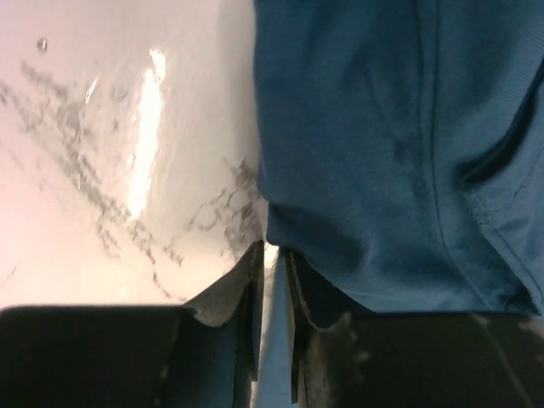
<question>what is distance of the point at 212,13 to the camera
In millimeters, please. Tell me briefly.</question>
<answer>The depth of the point at 212,13 is 105 millimeters.</answer>
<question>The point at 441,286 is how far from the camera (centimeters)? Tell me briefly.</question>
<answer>The point at 441,286 appears at a camera distance of 16.3 centimeters.</answer>
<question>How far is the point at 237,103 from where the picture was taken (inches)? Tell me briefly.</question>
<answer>Seen from the camera, the point at 237,103 lies at a depth of 4.7 inches.</answer>
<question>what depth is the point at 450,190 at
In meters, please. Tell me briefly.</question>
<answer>The camera sees the point at 450,190 at a depth of 0.141 meters.</answer>
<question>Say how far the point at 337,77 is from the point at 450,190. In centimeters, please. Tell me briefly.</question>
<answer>The distance of the point at 337,77 from the point at 450,190 is about 6.9 centimeters.</answer>
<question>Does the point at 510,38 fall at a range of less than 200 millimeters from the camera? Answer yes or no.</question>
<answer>Yes</answer>
